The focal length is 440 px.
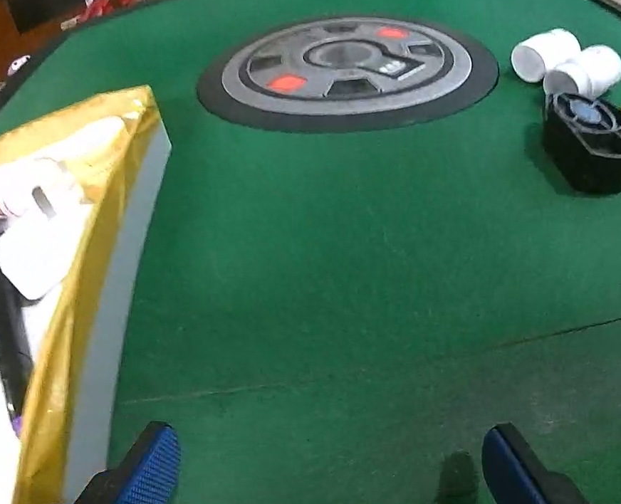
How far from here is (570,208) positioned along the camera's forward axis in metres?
0.184

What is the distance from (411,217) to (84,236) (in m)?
0.134

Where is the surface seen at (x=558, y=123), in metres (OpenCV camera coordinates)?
(0.126, -0.070, 0.193)

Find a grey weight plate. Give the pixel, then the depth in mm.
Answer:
(349, 72), 293 mm

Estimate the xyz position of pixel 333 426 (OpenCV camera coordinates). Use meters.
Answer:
(0.007, 0.055, 0.131)

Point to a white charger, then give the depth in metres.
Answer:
(35, 261), 0.171 metres

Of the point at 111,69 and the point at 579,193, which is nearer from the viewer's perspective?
the point at 579,193

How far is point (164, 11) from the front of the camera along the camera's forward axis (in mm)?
536

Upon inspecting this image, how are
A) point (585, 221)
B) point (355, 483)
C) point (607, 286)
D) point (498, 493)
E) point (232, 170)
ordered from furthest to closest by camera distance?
point (232, 170) → point (585, 221) → point (607, 286) → point (355, 483) → point (498, 493)

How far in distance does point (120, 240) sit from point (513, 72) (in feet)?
0.938

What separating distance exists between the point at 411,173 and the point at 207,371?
0.440ft

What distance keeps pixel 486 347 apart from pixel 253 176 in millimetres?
142

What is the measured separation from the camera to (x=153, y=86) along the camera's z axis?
33.4 cm

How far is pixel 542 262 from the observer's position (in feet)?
0.540

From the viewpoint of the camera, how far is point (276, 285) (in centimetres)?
17.3

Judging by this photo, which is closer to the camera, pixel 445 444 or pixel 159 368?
pixel 445 444

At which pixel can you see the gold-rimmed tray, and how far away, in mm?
(53,386), 100 mm

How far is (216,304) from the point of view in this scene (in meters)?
0.170

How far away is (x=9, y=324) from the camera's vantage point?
0.520 ft

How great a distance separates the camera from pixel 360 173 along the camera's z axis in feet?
0.705
